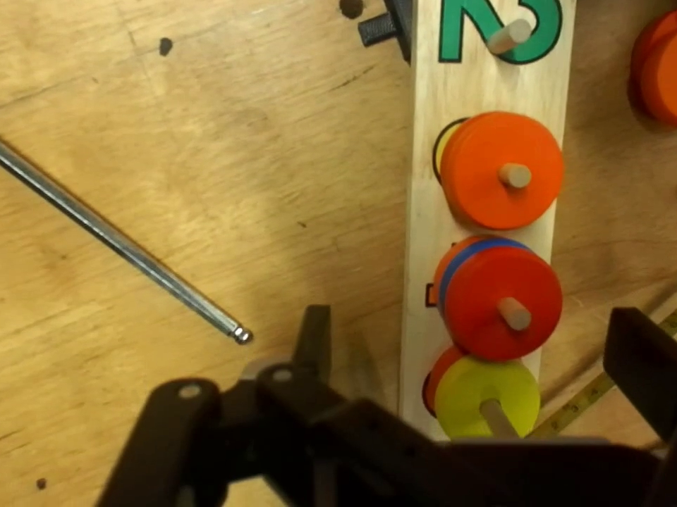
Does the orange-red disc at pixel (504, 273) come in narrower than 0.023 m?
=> No.
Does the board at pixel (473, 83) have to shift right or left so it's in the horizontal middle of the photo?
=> left
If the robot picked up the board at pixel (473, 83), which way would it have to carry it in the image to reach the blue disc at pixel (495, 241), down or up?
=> down
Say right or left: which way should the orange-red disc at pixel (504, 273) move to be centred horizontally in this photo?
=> left
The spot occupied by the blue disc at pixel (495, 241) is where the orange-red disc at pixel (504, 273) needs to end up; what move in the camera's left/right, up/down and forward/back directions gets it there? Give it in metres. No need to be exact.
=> left 0.00 / up 0.01 / forward 0.01
